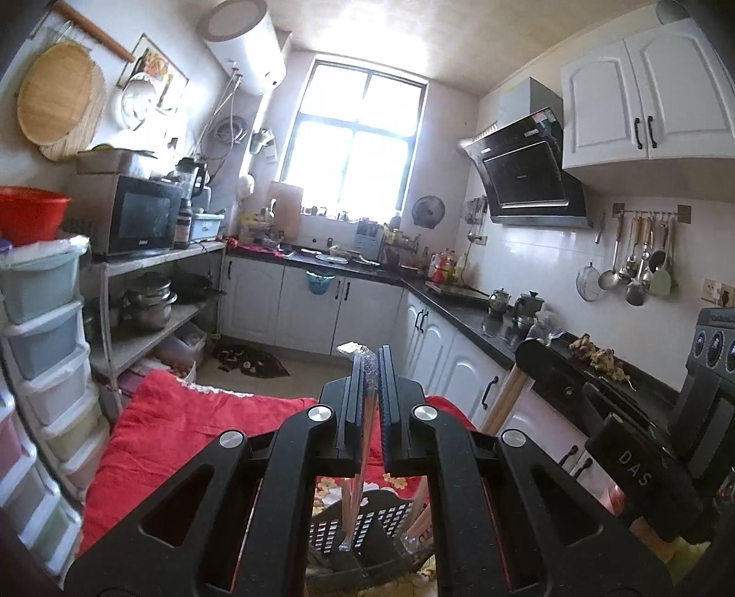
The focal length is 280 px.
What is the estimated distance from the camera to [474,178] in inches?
89.31

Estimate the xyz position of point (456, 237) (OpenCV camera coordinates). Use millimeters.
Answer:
(814, -503, 2461)

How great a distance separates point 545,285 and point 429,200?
4.472 ft

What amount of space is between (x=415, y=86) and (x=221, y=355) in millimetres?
2965

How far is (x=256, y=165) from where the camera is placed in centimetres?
209.3

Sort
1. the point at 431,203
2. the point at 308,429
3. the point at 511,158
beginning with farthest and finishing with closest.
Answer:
the point at 431,203 > the point at 511,158 > the point at 308,429

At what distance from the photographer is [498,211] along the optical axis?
5.595ft

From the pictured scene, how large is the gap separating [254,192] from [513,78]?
2441 millimetres

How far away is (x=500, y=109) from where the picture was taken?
1.353 meters

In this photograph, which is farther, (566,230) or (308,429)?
(566,230)

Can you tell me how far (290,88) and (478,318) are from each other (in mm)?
2449

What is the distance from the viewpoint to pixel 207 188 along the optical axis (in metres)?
1.537

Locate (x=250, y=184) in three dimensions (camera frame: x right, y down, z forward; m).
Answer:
(-0.912, -0.849, 1.982)

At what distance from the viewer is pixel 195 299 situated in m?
1.508

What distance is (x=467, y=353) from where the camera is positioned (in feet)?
3.437

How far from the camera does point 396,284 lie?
6.408 feet

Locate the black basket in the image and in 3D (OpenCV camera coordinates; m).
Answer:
[368,528], at (0.002, 0.299, 0.267)

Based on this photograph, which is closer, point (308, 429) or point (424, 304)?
point (308, 429)
